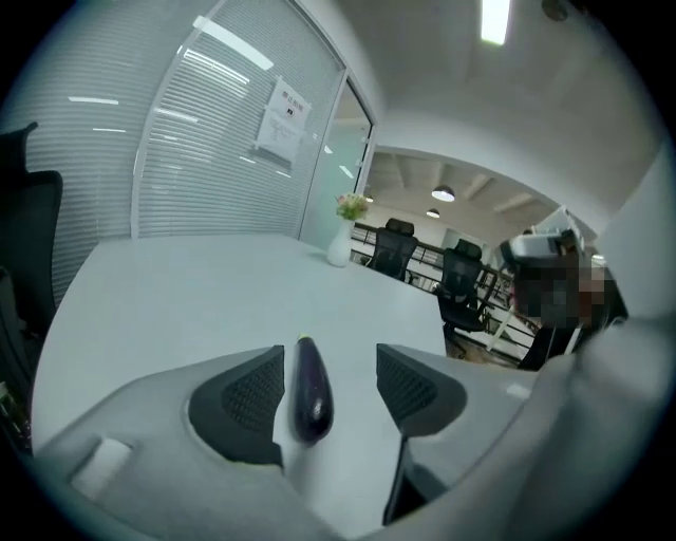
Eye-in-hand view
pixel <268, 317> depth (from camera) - 28.4 cm
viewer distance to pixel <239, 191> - 75.6 cm
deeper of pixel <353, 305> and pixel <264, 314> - Pixel <353, 305>
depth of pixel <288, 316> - 30.5 cm
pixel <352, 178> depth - 188.4 cm
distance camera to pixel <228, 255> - 50.5 cm
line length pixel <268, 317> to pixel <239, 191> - 81.7 cm
